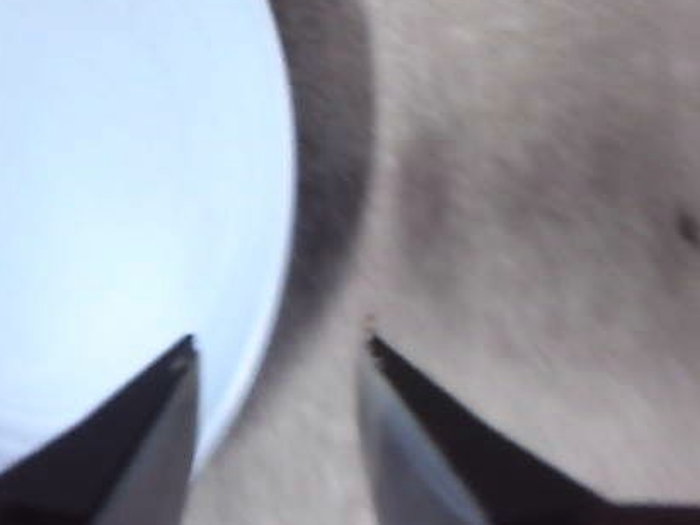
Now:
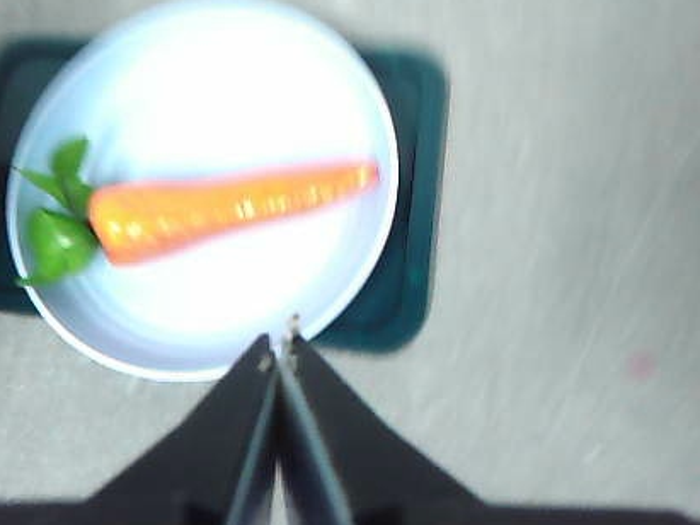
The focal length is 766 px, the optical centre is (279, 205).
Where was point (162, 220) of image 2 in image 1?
out of view
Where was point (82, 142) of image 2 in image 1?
out of view
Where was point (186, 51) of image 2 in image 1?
out of view
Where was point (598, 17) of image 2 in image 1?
out of view
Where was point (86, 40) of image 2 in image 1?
out of view
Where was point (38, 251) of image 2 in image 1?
out of view
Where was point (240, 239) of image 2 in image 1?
out of view
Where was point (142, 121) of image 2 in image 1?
out of view
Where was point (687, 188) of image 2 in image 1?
out of view
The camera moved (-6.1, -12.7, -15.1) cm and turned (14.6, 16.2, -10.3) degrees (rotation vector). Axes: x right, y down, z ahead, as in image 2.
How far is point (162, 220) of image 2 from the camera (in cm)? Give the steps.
Match in image 1: out of view, so can't triangulate
Depth by eye ≈ 34.8 cm
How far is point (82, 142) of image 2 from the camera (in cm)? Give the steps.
Match in image 1: out of view, so can't triangulate
Depth by eye ≈ 37.6 cm
